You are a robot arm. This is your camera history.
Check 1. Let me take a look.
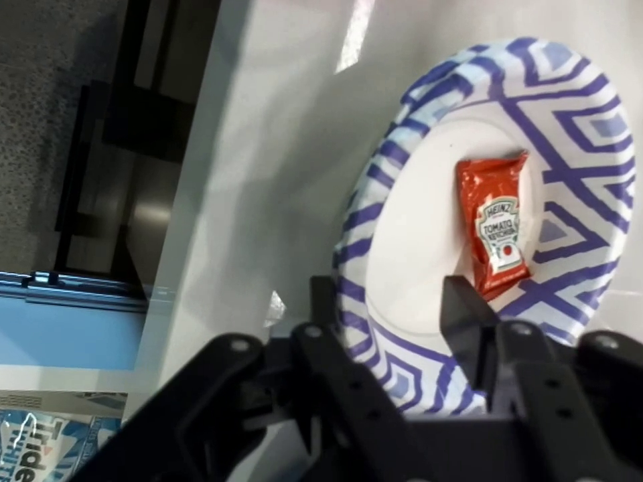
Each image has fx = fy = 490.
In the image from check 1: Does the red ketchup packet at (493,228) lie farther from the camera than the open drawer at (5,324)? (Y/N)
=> N
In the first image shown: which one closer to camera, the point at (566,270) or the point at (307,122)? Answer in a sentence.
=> Looking at the point at (566,270) and the point at (307,122), the camera sits closer to the point at (307,122).
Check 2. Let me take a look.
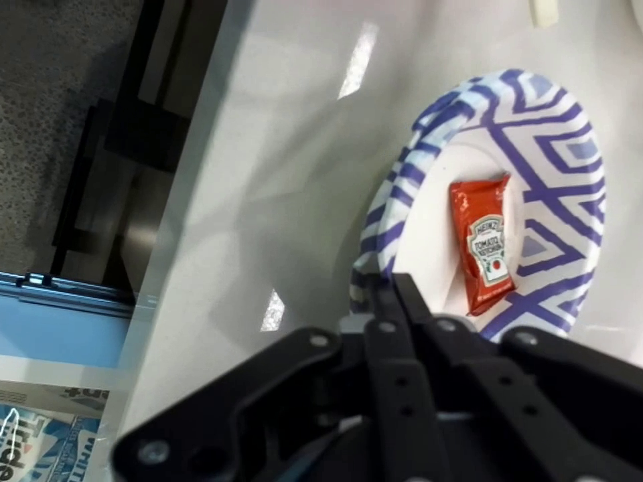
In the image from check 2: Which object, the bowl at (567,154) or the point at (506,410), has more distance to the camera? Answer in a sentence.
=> Of the bowl at (567,154) and the point at (506,410), the more remote from the camera is the bowl at (567,154).
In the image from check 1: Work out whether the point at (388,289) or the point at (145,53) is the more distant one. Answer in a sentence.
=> Of the point at (388,289) and the point at (145,53), the one sitting further away is the point at (145,53).
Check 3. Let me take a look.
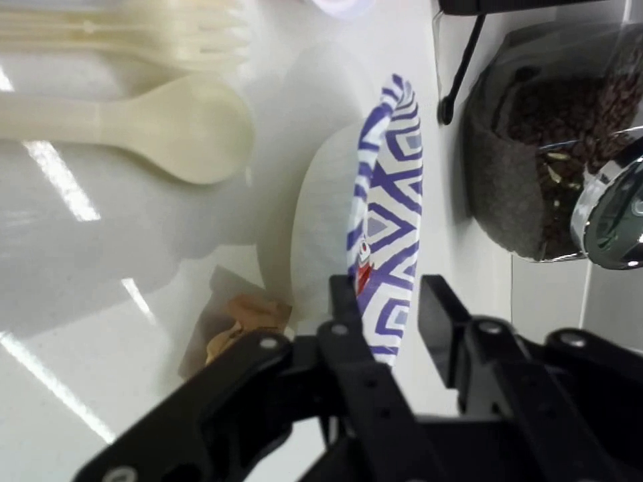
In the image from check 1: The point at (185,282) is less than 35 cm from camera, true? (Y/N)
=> Y
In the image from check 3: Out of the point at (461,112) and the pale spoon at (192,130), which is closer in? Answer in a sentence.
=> Depth-wise, of the point at (461,112) and the pale spoon at (192,130), the nearer is the pale spoon at (192,130).
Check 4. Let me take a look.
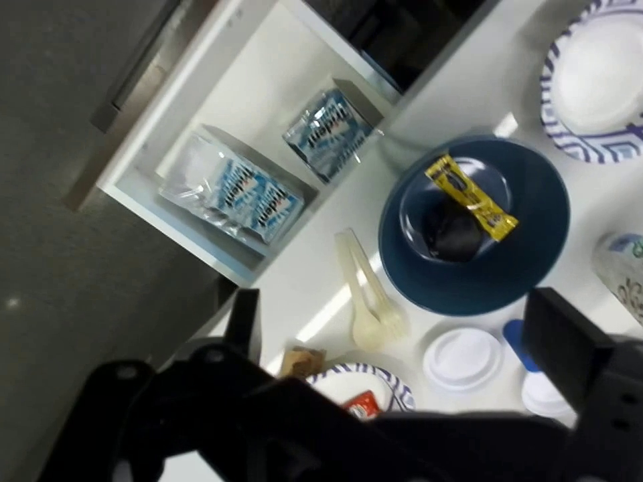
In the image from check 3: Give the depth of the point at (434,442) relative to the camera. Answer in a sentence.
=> The estimated depth of the point at (434,442) from the camera is 8.9 cm.
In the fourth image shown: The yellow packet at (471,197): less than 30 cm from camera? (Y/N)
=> N
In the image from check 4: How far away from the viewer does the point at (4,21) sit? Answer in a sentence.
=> The distance from the camera to the point at (4,21) is 114.6 cm.
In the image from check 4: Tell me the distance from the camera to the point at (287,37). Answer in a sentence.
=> The distance between the camera and the point at (287,37) comes out to 55.9 cm.
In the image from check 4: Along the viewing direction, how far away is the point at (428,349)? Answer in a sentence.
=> The camera is separated from the point at (428,349) by 57.7 cm.
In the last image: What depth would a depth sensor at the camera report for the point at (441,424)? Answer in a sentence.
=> The point at (441,424) sits 9.6 cm from the camera.
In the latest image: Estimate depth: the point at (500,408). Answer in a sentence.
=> The distance between the camera and the point at (500,408) comes out to 62.1 cm.
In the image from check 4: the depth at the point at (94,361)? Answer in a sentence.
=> Seen from the camera, the point at (94,361) lies at a depth of 150.2 cm.
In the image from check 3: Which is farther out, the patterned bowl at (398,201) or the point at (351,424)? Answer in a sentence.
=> Of the pair the patterned bowl at (398,201) and the point at (351,424), the one farther out is the patterned bowl at (398,201).
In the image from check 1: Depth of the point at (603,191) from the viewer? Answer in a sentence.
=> The image puts the point at (603,191) at a depth of 20.5 cm.
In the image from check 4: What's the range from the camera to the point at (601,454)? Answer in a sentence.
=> The distance between the lens and the point at (601,454) is 7.7 cm.
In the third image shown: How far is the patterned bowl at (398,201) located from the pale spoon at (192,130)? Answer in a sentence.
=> The direct distance between the patterned bowl at (398,201) and the pale spoon at (192,130) works out to 14.4 cm.
